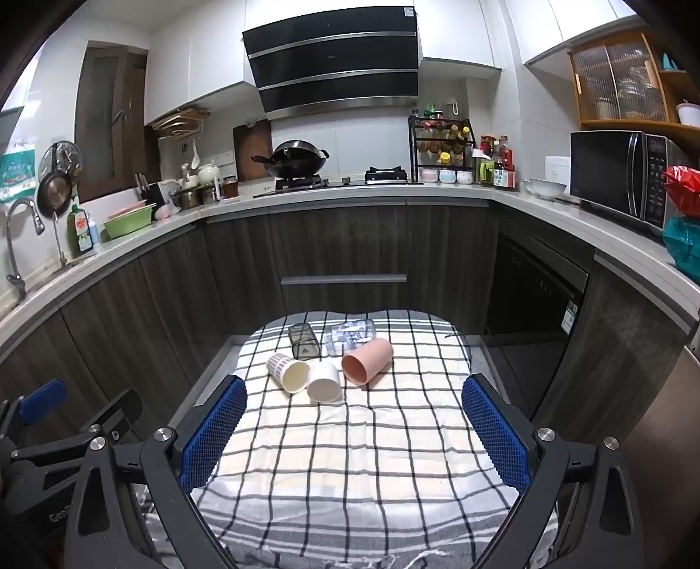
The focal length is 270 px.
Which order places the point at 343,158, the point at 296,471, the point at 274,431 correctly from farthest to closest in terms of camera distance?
1. the point at 343,158
2. the point at 274,431
3. the point at 296,471

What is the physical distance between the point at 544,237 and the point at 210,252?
142.2 centimetres

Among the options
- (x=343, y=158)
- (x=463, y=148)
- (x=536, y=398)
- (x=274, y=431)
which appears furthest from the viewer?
(x=343, y=158)

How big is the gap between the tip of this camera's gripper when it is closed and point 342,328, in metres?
0.515

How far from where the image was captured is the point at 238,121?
134.1 cm

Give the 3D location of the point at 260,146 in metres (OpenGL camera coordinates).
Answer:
(-0.588, 0.987, -1.433)

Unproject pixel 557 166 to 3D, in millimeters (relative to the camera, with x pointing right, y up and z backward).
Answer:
(845, 565, -774)

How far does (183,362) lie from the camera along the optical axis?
1030mm

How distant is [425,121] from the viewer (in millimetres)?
1158

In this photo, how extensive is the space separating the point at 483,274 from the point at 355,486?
1064 mm

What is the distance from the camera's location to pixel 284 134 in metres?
1.403

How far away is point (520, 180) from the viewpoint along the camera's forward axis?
969 millimetres

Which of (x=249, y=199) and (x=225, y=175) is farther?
(x=225, y=175)

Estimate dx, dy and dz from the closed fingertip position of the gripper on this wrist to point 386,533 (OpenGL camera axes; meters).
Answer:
(0.046, -0.289, -0.145)

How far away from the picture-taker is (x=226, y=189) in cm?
143.1

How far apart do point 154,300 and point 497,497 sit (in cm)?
120.0

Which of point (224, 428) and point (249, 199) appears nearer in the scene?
point (224, 428)

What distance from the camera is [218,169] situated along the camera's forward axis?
4.707 ft

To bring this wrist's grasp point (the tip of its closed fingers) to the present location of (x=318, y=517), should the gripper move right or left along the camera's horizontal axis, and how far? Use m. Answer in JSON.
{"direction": "left", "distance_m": 0.054}

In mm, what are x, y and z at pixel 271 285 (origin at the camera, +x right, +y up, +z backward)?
(-403, 83, -1275)

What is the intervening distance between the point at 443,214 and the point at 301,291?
2.422 ft

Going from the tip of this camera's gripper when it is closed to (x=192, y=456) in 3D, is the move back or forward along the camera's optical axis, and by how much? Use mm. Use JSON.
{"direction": "back", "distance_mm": 64}

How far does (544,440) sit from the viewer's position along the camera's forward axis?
0.060 meters

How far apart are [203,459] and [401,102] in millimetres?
1667

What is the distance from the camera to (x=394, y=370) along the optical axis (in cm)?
59.1

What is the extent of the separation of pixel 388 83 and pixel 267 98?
2.245 ft

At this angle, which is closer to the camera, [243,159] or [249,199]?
[249,199]
